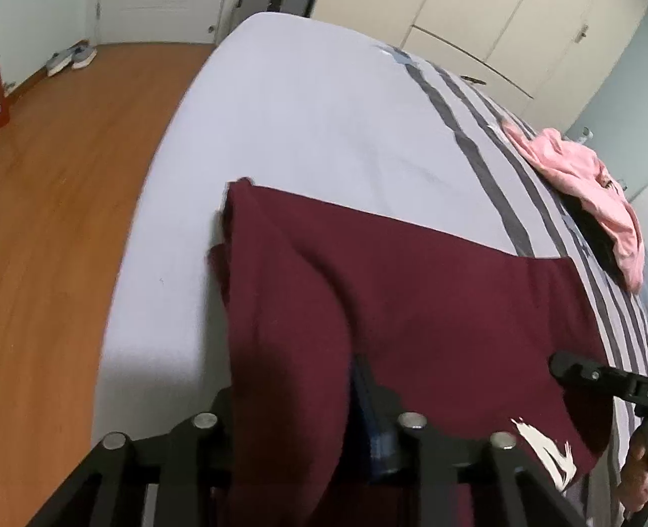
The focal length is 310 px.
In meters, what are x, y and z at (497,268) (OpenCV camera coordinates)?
(0.127, 0.002, 0.201)

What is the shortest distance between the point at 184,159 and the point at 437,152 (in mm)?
215

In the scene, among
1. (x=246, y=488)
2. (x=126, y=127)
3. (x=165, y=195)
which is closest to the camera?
(x=246, y=488)

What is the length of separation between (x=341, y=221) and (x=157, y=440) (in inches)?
5.22

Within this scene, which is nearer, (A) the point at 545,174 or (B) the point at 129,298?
(B) the point at 129,298

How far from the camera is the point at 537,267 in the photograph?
22.7cm

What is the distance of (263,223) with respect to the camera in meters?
0.138

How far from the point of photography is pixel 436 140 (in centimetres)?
27.9

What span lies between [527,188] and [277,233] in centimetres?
34.1

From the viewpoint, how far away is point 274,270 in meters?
0.123

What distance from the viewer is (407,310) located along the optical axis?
0.150m

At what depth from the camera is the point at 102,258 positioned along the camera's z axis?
621 mm

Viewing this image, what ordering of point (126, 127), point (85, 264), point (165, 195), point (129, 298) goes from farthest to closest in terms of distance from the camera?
1. point (126, 127)
2. point (85, 264)
3. point (165, 195)
4. point (129, 298)

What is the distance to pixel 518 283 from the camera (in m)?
0.207

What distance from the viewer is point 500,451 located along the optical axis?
0.060m

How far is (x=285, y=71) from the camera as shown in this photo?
266 mm

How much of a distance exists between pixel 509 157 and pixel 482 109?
0.175m

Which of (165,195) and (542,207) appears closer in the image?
(165,195)

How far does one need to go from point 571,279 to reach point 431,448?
28.7cm

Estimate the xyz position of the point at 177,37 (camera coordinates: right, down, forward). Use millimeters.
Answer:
(-766, -1248, 1216)

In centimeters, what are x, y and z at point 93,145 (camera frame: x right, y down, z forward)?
(-76.9, -42.1, 78.4)

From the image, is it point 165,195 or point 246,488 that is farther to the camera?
point 165,195

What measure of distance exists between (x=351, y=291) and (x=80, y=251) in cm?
77.7
